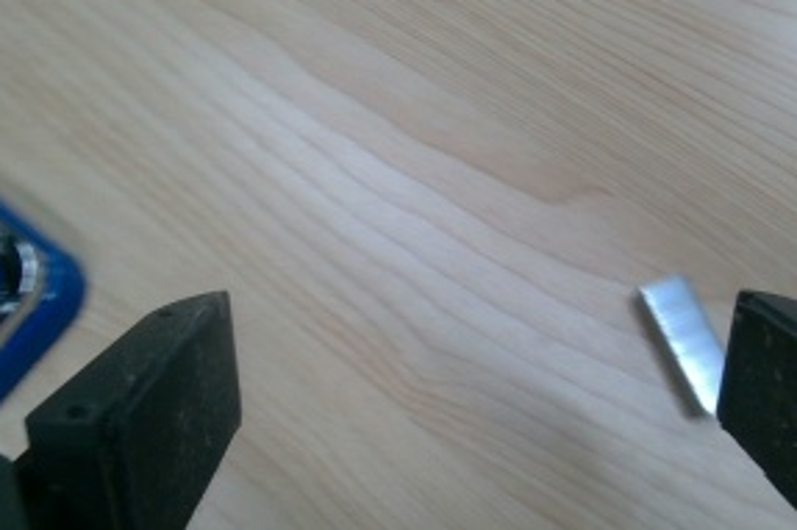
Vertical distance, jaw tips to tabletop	2 inches.
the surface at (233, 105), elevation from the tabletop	0 inches.
